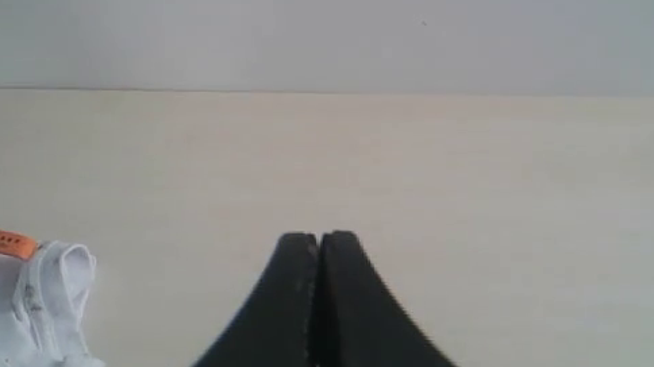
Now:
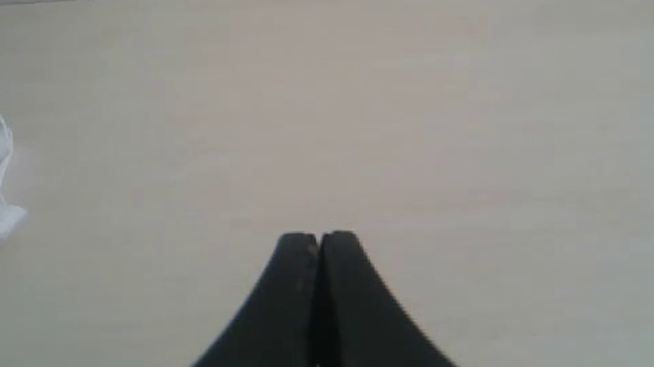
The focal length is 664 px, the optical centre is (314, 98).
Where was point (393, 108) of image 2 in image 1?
[470, 266]
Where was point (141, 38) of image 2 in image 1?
[221, 144]
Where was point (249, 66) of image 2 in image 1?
[325, 192]
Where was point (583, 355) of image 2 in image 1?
out of view
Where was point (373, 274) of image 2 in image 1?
on the gripper
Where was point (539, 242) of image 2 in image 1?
out of view
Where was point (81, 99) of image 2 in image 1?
[161, 216]
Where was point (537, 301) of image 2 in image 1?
out of view
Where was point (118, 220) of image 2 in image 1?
out of view
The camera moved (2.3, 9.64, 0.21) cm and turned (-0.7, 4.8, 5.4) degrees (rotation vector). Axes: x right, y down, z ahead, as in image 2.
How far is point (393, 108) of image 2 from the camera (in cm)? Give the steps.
Match in image 1: (470, 266)
Lens distortion: small
Corrected for the turn = (470, 266) rotated by (0.7, -4.8, -5.4) degrees = (426, 242)
Parallax in y = 242 − 108 = 134 px
Pixels from centre = 242 − 98 = 144 px
Depth = (focal length × move down − pixels from centre × move ahead) / parallax = (664 × 9.64 − 144 × 0.21) / 134 = (6400.96 − 30.24) / 134 = 6370.72 / 134 = 47.5 cm
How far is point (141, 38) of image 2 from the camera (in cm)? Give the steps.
Match in image 1: (221, 144)
Lens distortion: small
Corrected for the turn = (221, 144) rotated by (0.7, -4.8, -5.4) degrees = (168, 148)
Parallax in y = 148 − 38 = 110 px
Pixels from centre = 148 − 98 = 50 px
Depth = (focal length × move down − pixels from centre × move ahead) / parallax = (664 × 9.64 − 50 × 0.21) / 110 = (6400.96 − 10.5) / 110 = 6390.46 / 110 = 58.1 cm
